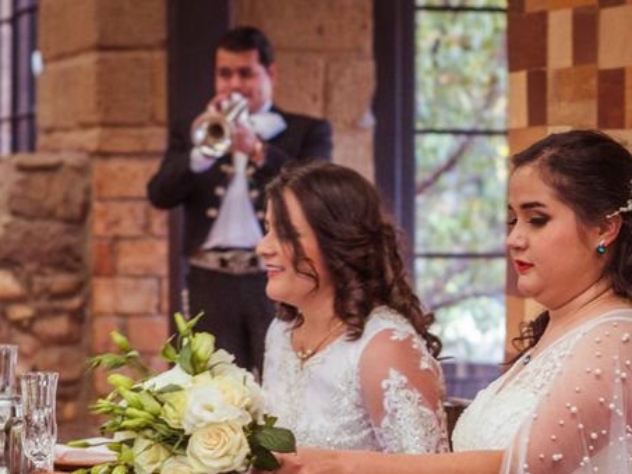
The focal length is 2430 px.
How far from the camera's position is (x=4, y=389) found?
13.3 feet

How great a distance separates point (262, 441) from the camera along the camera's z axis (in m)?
3.36

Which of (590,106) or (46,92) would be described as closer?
(590,106)

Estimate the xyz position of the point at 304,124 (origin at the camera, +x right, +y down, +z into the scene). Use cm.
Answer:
(-4, -37, 792)

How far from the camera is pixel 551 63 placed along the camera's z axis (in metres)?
5.48

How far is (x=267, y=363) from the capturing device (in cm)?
504

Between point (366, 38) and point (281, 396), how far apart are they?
159 inches

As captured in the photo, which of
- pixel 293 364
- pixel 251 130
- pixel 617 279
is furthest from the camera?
pixel 251 130

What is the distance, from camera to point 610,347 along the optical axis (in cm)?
357

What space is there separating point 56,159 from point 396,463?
562cm

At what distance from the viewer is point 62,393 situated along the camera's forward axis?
903 centimetres

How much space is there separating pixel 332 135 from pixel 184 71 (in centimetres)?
57

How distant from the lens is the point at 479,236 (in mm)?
9177

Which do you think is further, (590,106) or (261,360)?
(261,360)

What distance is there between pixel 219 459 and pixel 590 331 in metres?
0.66

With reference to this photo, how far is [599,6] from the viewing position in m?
5.27

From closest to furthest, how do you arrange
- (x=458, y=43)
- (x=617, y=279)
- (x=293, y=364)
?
(x=617, y=279)
(x=293, y=364)
(x=458, y=43)

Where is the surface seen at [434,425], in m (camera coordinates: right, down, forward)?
(0.22, 0.35, 4.45)

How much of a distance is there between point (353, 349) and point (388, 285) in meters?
0.20

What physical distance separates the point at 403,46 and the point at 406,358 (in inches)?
178

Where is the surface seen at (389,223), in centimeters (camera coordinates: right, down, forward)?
(15, -3, 488)

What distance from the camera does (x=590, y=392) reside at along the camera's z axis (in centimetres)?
353

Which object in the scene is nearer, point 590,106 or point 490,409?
point 490,409
